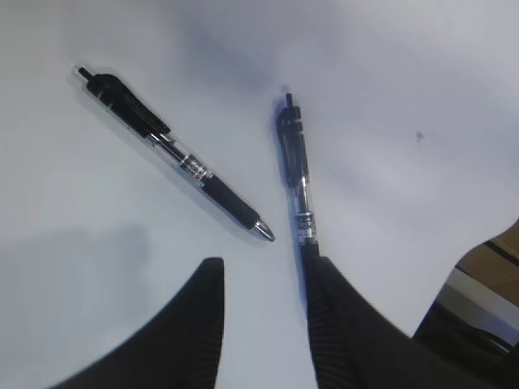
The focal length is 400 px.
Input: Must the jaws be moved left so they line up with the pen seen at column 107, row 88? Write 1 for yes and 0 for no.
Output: 1
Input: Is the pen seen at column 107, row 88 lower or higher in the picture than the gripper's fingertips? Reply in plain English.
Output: In the picture, the pen seen at column 107, row 88 appears higher than the gripper's fingertips.
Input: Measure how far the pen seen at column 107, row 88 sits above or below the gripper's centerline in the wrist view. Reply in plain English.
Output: I'd say 40 mm up.
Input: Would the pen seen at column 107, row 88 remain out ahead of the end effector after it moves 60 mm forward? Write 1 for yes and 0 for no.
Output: 1
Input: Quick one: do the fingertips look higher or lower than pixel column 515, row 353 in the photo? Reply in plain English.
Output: The fingertips are higher in the photo.
